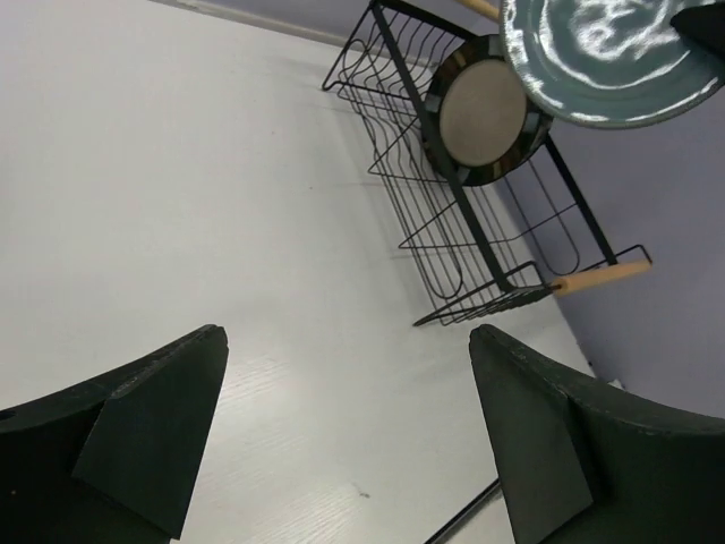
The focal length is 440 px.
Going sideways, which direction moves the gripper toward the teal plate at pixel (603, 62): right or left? right
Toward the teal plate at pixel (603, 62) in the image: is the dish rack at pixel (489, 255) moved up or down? up
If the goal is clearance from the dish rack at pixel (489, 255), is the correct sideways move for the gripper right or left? left
